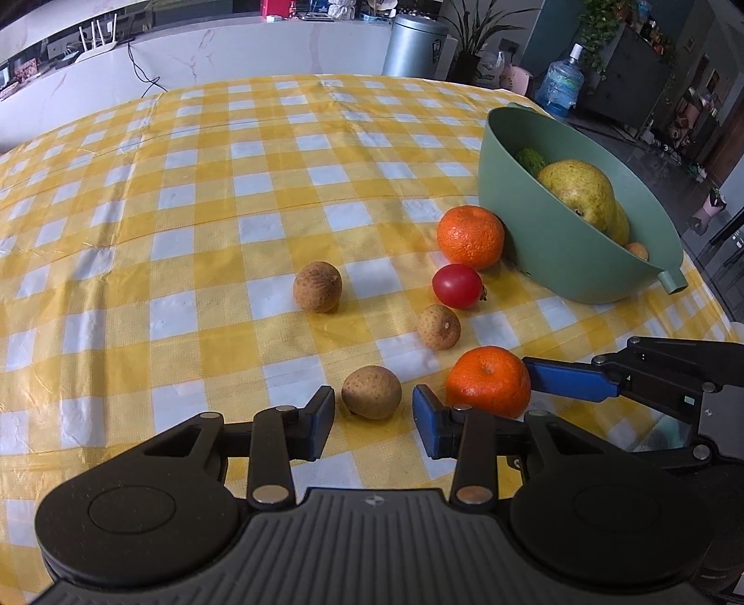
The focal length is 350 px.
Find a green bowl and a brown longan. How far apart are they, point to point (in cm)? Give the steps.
Green bowl: pixel (548, 243), depth ≈ 19.2 cm
Brown longan: pixel (373, 391), depth ≈ 15.3 cm
Offset in the image plane ≈ 13.3 cm
Depth offset = 19.2 - 15.3 = 3.9 cm
Straight-line distance = √(offset in the image plane² + depth offset²) = √(13.3² + 3.9²) = 13.9 cm
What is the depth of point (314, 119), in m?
0.320
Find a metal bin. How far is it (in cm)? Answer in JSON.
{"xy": [414, 43], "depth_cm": 116.2}
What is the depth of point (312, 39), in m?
1.193
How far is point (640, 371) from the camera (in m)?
0.123
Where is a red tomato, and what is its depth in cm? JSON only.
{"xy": [456, 285], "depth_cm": 19.9}
